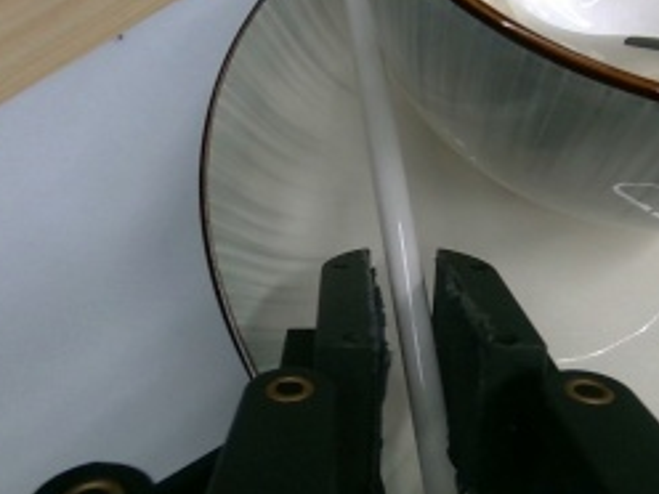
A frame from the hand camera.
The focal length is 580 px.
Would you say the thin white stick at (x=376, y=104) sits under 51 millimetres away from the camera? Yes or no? no
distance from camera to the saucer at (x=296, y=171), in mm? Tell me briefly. Somewhere near 132 millimetres.
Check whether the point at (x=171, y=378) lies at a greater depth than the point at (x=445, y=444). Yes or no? yes
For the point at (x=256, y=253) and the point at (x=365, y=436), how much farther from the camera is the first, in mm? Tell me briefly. Around 41 millimetres deeper.
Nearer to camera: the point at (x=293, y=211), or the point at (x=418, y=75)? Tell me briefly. Going with the point at (x=418, y=75).
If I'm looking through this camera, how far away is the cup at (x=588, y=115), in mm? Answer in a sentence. I'd estimate 74 millimetres.
